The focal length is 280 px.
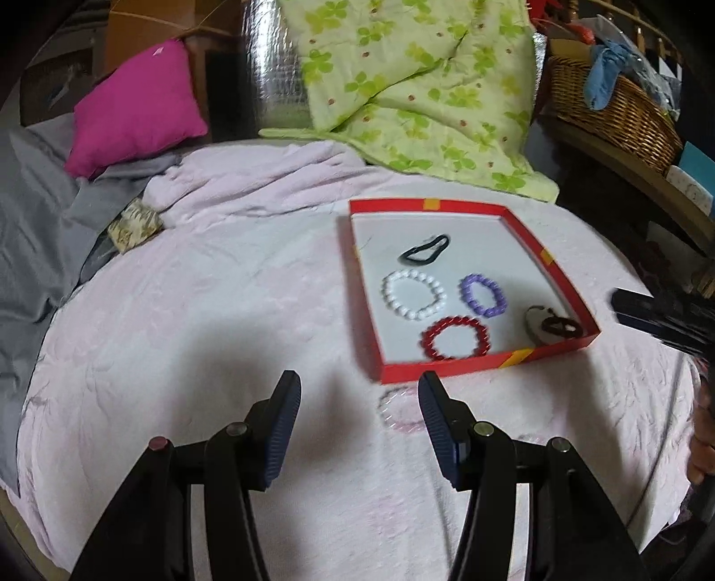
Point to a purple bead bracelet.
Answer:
(485, 296)

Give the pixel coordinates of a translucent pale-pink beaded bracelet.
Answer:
[399,410]

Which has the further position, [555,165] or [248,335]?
[555,165]

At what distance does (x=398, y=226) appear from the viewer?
1.196ft

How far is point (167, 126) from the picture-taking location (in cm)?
40.7

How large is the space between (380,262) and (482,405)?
190 millimetres

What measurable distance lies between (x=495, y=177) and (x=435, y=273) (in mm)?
474

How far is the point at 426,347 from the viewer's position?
0.759ft

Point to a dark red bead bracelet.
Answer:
(452, 338)

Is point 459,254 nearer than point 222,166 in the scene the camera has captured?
Yes

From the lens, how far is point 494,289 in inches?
11.09

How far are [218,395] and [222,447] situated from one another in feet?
0.513

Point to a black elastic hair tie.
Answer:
(423, 250)

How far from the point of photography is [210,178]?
42.0 cm

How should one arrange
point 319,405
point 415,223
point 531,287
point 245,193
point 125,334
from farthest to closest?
1. point 245,193
2. point 415,223
3. point 531,287
4. point 125,334
5. point 319,405

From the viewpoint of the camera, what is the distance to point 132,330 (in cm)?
23.7

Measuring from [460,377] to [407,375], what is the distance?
5.2 centimetres

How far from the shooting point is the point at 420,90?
0.600 meters

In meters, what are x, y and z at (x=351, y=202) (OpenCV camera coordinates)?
(-0.009, -0.146, 0.365)

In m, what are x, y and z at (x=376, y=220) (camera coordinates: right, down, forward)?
(0.027, -0.122, 0.373)

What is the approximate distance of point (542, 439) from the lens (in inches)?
6.88

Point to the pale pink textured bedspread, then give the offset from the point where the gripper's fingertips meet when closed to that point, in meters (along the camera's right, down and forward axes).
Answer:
[202, 313], offset (-0.164, -0.029, 0.128)

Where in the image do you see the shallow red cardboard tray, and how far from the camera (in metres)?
(447, 372), 0.214 metres
